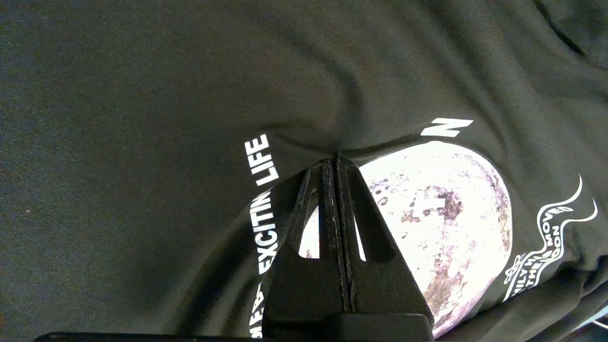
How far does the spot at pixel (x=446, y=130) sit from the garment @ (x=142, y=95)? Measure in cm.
Around 11.8 centimeters, point to point.

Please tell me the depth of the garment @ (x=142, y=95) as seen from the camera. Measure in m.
Somewhere near 0.082 meters.

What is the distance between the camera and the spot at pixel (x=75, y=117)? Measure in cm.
It's 7.7 centimeters away.

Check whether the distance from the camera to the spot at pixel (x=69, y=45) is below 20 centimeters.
Yes

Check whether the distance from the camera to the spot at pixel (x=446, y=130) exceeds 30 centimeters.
No

